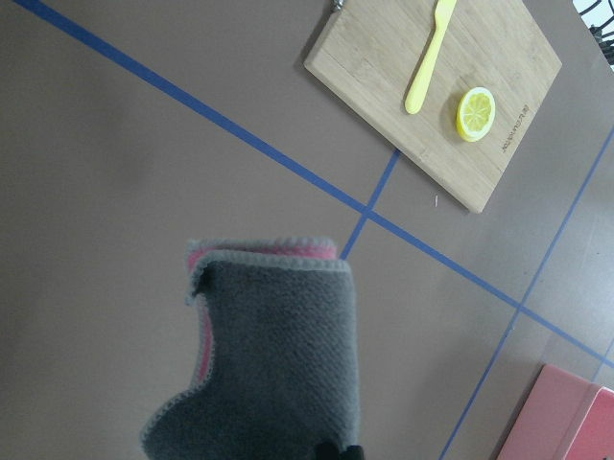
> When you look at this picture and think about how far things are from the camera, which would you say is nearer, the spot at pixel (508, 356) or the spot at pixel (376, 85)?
Of the spot at pixel (508, 356) and the spot at pixel (376, 85), the camera is closer to the spot at pixel (376, 85).
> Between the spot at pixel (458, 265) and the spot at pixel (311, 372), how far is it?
A straight line from the spot at pixel (311, 372) to the spot at pixel (458, 265) would be 51.9 cm long.
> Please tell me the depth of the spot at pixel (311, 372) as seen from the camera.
The camera depth at the spot at pixel (311, 372) is 15.8 cm.
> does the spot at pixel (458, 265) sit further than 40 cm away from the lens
yep
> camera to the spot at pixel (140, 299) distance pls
The distance between the lens and the spot at pixel (140, 299) is 41.2 cm.
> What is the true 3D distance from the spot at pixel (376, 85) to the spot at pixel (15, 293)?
The 3D distance between the spot at pixel (376, 85) and the spot at pixel (15, 293) comes to 38.3 cm.
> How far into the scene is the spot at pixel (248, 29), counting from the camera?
In camera coordinates, the spot at pixel (248, 29) has a depth of 39.9 cm.
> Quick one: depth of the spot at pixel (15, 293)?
From where the picture was taken, the spot at pixel (15, 293) is about 35.9 cm away.
